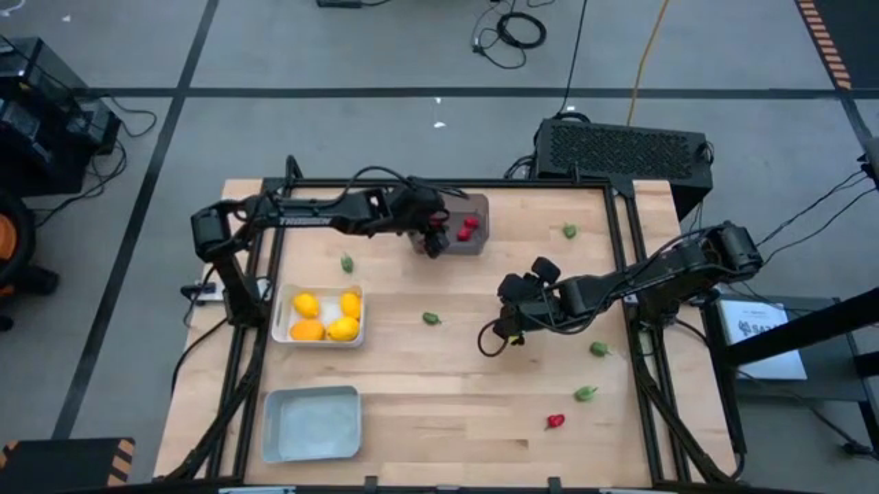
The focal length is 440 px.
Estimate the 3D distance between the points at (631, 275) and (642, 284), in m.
0.023
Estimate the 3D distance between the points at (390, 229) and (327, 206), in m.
0.142
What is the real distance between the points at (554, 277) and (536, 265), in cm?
4.7
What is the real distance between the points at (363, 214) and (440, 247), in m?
0.190
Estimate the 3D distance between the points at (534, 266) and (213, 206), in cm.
60.7
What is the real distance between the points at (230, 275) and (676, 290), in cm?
83.3
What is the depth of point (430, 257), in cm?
92.6
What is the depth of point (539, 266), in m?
0.898
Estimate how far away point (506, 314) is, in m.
0.794
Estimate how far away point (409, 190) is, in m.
0.801
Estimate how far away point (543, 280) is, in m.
0.906
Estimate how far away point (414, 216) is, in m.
0.893
